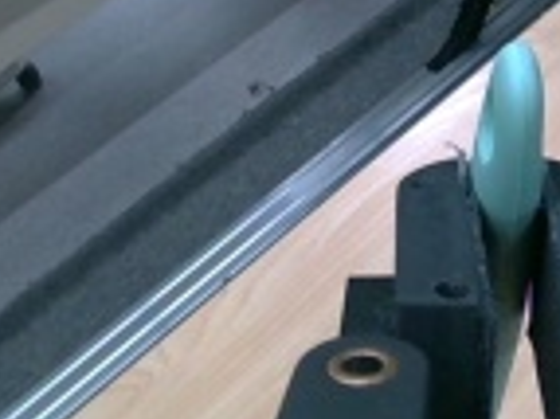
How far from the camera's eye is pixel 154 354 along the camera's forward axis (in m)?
0.59

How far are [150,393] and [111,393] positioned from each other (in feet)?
0.09

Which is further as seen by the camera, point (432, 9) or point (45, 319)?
point (432, 9)

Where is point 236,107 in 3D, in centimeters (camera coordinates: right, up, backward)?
(-7.6, 19.9, -167.5)

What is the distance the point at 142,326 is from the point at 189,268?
120mm

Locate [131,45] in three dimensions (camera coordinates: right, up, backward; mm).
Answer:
(-319, 366, -1938)

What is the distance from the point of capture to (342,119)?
5.114ft

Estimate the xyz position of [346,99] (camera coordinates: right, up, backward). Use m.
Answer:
(0.130, 0.207, -1.592)

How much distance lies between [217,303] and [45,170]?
1.23 m

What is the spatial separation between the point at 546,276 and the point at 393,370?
1.24 inches

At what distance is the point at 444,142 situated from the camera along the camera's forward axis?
625 millimetres

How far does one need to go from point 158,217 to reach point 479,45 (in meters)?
0.68

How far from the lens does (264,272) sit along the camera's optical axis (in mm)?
601

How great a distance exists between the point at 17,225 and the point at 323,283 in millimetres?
1197

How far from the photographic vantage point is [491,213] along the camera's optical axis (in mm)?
96

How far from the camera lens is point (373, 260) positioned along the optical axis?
1.884 ft

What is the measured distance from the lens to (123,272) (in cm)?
149.2

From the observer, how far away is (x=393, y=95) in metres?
1.56

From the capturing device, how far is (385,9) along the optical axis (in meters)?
1.73
